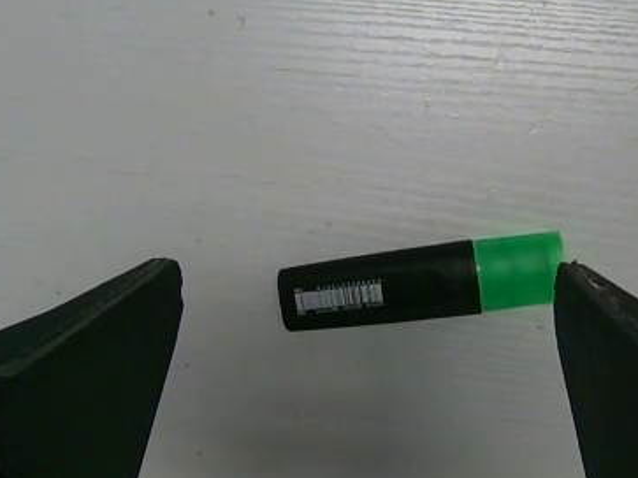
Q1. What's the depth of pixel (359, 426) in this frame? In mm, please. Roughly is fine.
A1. 273 millimeters

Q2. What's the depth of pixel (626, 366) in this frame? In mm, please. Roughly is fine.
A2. 99 millimeters

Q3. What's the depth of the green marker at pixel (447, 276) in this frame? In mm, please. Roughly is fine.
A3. 246 millimeters

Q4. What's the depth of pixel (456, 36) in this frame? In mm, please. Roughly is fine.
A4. 249 millimeters

